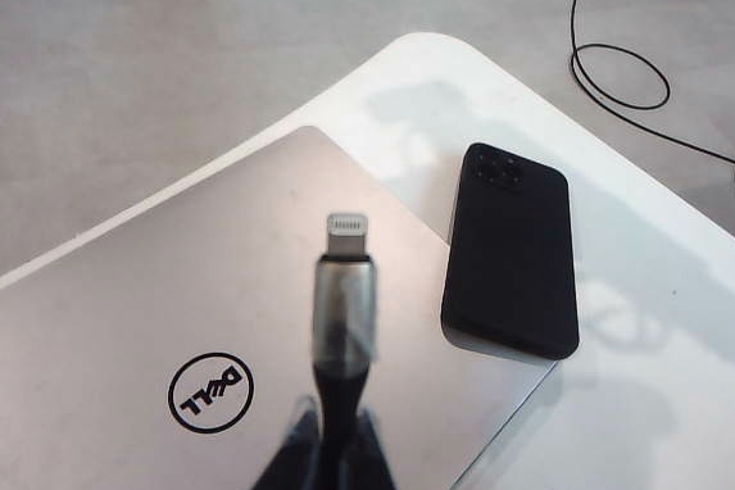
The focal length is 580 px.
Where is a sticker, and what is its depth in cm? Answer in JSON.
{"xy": [213, 386], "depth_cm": 29.0}
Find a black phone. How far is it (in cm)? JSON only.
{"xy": [509, 294], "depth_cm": 34.4}
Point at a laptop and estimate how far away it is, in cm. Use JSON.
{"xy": [141, 367], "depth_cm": 29.0}
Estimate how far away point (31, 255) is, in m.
1.049
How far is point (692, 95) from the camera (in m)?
1.681
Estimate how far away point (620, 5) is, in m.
1.916
